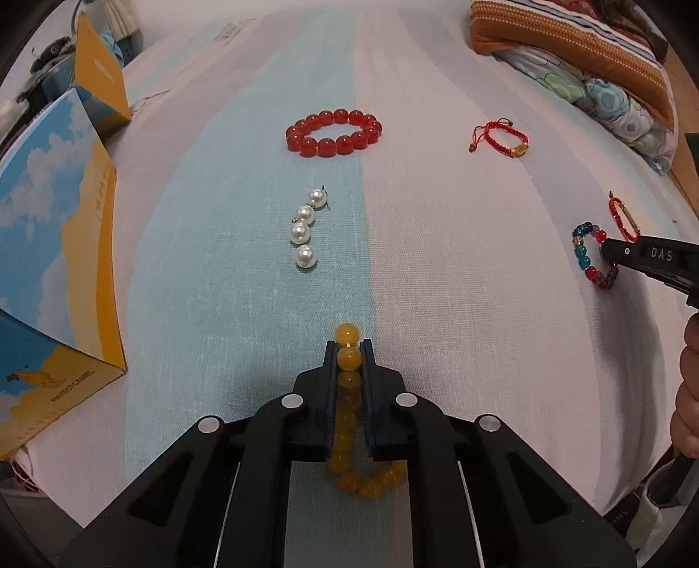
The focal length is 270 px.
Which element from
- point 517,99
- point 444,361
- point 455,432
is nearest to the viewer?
point 455,432

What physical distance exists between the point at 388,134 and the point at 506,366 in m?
0.192

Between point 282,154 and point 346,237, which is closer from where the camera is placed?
point 346,237

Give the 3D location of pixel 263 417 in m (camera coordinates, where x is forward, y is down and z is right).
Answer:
(0.066, 0.036, -0.023)

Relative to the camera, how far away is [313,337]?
0.123 m

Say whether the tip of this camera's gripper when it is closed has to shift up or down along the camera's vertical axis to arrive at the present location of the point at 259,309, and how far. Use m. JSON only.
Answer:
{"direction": "up", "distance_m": 0.024}

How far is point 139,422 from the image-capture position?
9.8 centimetres

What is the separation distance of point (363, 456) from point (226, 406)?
0.066 m

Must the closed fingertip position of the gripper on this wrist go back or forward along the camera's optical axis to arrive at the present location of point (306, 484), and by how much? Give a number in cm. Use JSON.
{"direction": "back", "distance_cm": 3.7}

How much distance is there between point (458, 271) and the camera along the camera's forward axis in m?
0.140

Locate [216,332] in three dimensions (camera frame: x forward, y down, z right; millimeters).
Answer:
(122, 23, -65)

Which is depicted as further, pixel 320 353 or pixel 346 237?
pixel 346 237

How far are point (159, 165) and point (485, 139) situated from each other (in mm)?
305

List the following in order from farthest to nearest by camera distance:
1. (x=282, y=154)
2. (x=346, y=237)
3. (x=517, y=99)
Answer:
(x=517, y=99) > (x=282, y=154) > (x=346, y=237)

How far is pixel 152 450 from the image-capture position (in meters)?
0.092

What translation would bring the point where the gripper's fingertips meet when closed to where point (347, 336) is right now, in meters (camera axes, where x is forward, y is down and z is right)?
(-0.013, -0.013, 0.000)

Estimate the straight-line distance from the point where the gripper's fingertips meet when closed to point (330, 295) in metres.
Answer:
0.032

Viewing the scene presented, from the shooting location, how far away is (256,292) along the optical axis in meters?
0.131

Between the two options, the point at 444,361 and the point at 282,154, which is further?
the point at 282,154

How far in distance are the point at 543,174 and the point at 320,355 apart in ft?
0.833

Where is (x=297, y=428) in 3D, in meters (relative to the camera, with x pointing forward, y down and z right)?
(0.067, 0.040, -0.014)

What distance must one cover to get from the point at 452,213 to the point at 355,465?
0.498ft

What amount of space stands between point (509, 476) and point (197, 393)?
0.129 m

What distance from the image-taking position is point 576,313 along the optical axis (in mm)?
131

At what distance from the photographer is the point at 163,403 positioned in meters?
0.104

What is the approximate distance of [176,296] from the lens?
5.07 inches

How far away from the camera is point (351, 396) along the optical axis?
0.101m
